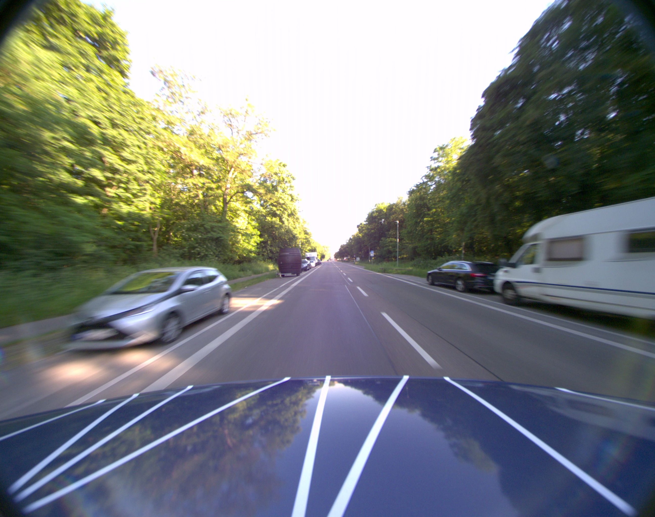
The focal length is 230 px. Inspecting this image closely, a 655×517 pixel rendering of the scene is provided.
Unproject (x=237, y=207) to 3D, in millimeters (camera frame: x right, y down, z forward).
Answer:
(-11466, -6692, 28940)

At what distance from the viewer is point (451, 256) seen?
2706 centimetres

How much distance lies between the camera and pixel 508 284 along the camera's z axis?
25.5 feet

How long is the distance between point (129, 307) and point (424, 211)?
38.3 m

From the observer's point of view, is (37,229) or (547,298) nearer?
(547,298)

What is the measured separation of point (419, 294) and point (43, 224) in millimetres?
15570

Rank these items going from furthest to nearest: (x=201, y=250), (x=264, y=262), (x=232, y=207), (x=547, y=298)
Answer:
(x=264, y=262) → (x=232, y=207) → (x=201, y=250) → (x=547, y=298)

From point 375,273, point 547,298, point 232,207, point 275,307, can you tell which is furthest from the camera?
point 232,207

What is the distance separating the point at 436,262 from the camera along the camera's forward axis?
28.1 meters

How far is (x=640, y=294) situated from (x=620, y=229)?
4.27 feet

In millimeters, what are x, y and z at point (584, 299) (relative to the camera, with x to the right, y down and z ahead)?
(5842, 869, 5256)

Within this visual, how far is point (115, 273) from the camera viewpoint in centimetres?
1199

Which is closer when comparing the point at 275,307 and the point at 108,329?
the point at 108,329

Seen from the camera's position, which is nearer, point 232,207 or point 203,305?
point 203,305

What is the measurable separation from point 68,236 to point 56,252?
71 cm

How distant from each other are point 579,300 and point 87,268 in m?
17.0

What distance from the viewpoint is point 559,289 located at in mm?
5799

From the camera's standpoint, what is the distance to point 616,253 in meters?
4.71

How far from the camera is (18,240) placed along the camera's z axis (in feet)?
25.7

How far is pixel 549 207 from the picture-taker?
11476 millimetres

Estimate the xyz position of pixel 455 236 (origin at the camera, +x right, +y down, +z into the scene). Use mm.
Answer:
(11550, -2199, 21026)

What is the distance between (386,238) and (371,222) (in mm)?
8584

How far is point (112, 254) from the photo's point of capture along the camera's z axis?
485 inches
